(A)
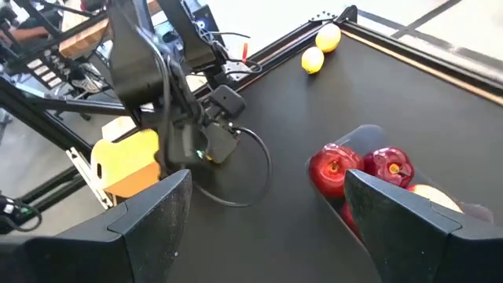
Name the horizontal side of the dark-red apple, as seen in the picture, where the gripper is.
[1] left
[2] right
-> 1
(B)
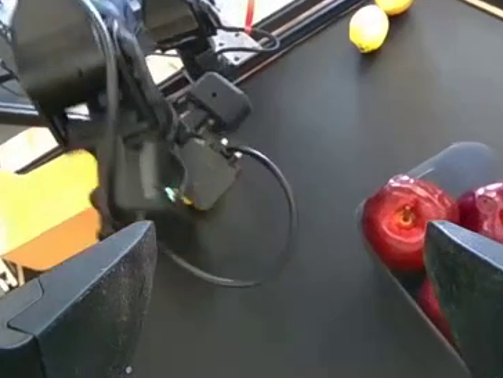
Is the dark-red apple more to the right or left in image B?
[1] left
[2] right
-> 2
